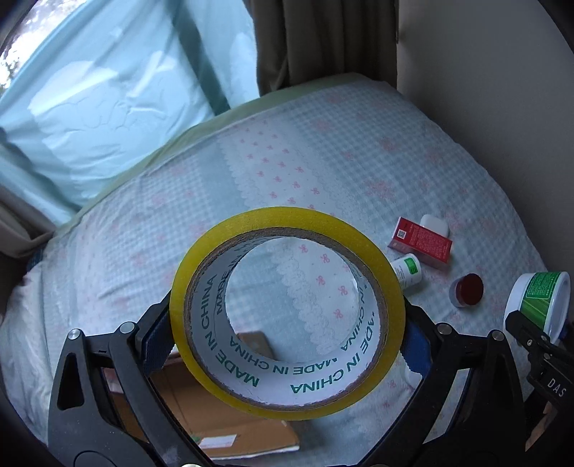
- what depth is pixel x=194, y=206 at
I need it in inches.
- About 17.4 inches from the camera.
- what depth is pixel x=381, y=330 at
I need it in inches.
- About 3.0 inches from the camera.
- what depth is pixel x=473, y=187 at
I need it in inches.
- About 13.6 inches from the camera.
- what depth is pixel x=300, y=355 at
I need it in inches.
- About 11.5 inches from the camera.
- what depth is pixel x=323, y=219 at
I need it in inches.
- About 3.2 inches from the camera.
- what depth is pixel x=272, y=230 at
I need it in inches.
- About 3.2 inches from the camera.
